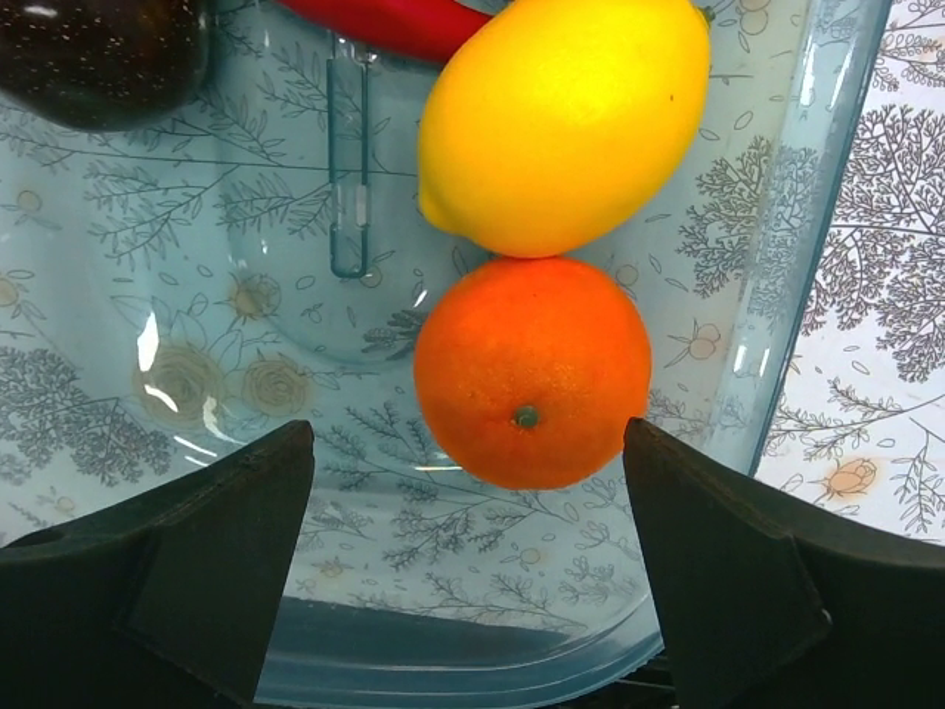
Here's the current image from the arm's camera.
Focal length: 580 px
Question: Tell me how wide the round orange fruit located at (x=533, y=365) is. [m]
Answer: 0.070 m

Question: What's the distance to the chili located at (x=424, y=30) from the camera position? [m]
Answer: 0.164 m

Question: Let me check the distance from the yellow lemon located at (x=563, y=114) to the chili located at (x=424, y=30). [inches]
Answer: 2.2 in

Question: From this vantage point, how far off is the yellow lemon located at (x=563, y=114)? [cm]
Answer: 14.1 cm

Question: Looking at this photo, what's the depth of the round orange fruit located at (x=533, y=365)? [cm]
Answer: 15.5 cm

